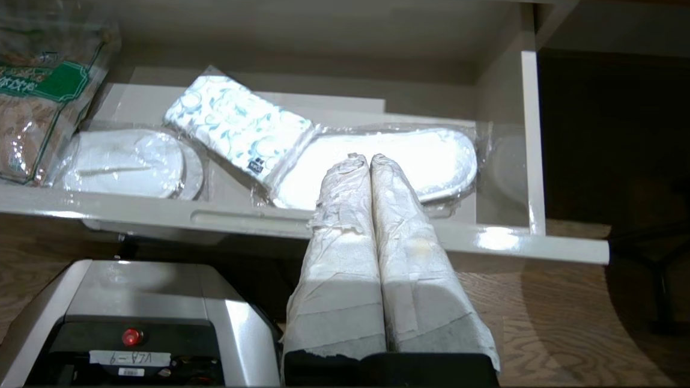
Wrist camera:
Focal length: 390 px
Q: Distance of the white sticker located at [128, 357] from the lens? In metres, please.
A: 0.596 m
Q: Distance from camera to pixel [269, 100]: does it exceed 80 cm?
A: no
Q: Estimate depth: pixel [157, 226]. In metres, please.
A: 0.350 m
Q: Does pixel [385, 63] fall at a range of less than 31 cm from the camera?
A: no
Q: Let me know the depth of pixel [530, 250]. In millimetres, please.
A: 347 mm
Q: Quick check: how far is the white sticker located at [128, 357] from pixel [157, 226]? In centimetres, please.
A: 37.3 cm
